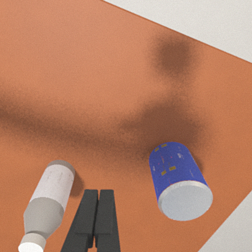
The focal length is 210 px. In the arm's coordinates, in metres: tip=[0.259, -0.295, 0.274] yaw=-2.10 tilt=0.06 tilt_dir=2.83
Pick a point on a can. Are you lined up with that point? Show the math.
Can: pixel (178, 183)
Where the gripper would land: (111, 78)
Error right in the image ≈ 0.088 m
Error up in the image ≈ -0.109 m
Image right, in the arm's axes = (cos(yaw), sin(yaw)) = (cos(-2.10), sin(-2.10)) = (-0.505, -0.863)
Image up, in the arm's axes = (-sin(yaw), cos(yaw)) = (0.863, -0.505)
Move = error right * image right + error up * image up = 0.088 * (-0.505, -0.863) + (-0.109) * (0.863, -0.505) = (-0.139, -0.021) m
New position = tip + move = (0.259, -0.295) + (-0.139, -0.021) = (0.120, -0.316) m
Length of the move = sqrt((-0.139)^2 + (-0.021)^2) = 0.141 m
Lined up (within 0.02 m)? 0.141 >= 0.02, so no
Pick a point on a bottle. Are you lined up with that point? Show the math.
Bottle: pixel (46, 207)
Where the gripper would land: (111, 78)
Error right in the image ≈ -0.089 m
Error up in the image ≈ -0.149 m
Image right, in the arm's axes = (cos(yaw), sin(yaw)) = (cos(-2.10), sin(-2.10)) = (-0.505, -0.863)
Image up, in the arm's axes = (-sin(yaw), cos(yaw)) = (0.863, -0.505)
Move = error right * image right + error up * image up = -0.089 * (-0.505, -0.863) + (-0.149) * (0.863, -0.505) = (-0.084, 0.152) m
New position = tip + move = (0.259, -0.295) + (-0.084, 0.152) = (0.175, -0.143) m
Length of the move = sqrt((-0.084)^2 + 0.152^2) = 0.174 m
Lined up (within 0.02 m)? 0.174 >= 0.02, so no
